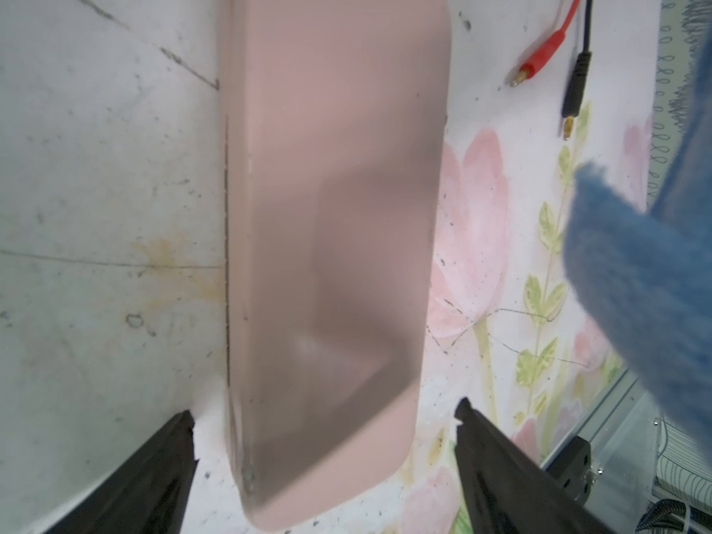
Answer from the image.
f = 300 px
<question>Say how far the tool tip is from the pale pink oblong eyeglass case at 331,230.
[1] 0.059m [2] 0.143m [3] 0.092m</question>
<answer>1</answer>
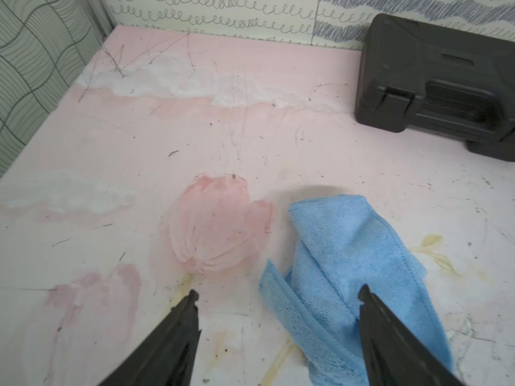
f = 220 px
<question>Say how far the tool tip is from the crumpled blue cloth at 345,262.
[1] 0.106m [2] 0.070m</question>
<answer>1</answer>
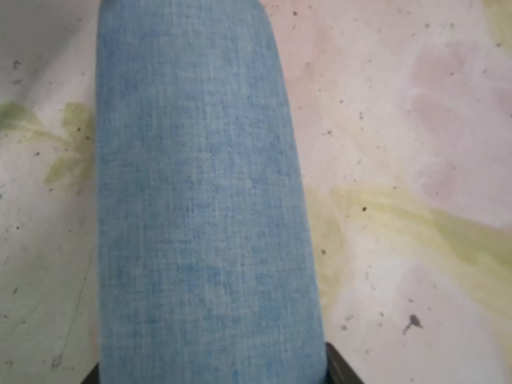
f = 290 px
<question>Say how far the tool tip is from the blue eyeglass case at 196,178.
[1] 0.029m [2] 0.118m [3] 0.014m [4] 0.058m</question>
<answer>4</answer>
